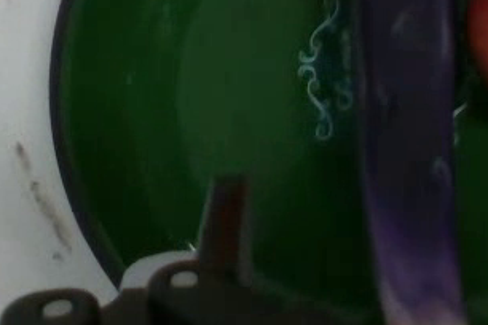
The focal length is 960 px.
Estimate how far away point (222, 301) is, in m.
0.129
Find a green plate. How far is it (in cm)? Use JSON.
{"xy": [190, 51], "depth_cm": 35.1}
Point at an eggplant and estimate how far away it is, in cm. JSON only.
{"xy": [405, 85], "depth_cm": 30.2}
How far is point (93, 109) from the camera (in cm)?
33.2
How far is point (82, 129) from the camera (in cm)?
32.6
